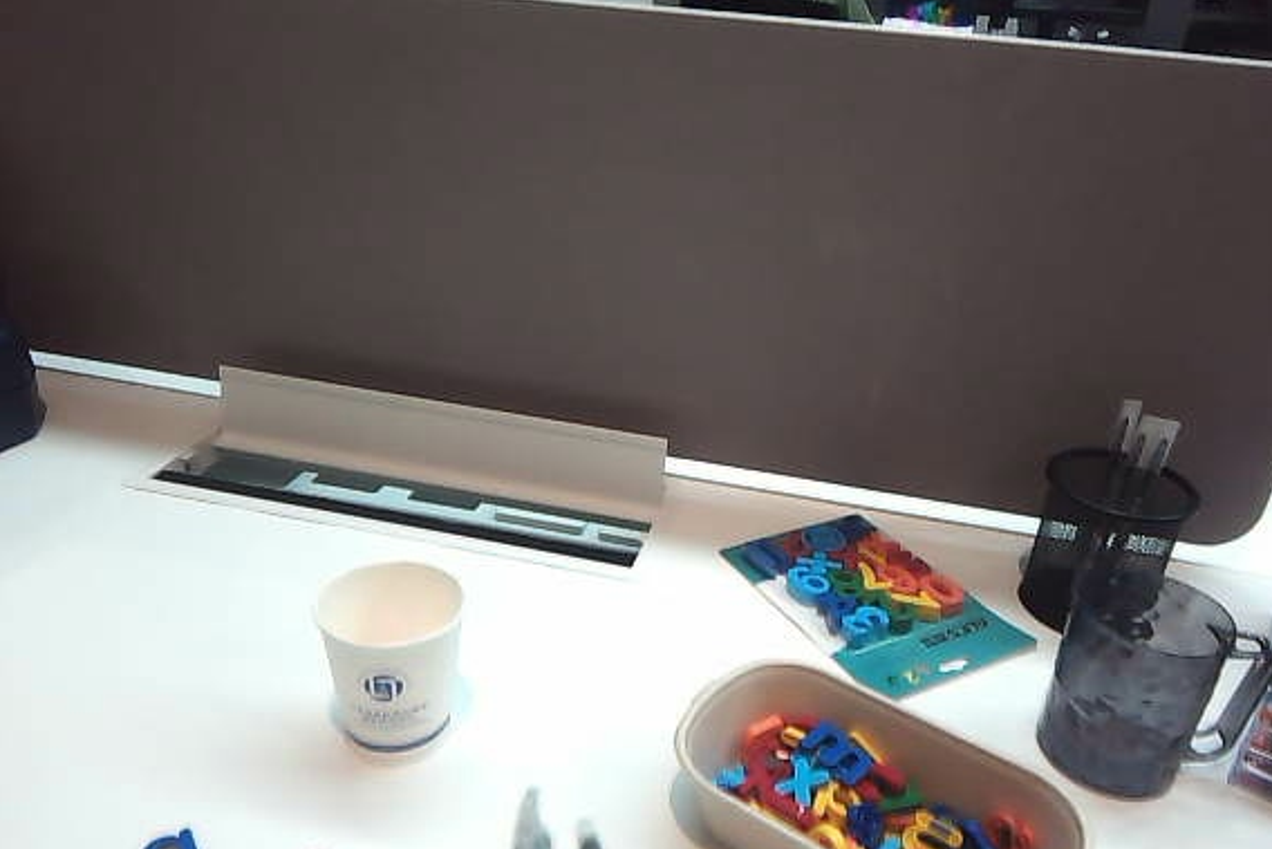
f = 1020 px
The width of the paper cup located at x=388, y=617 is 0.06m.
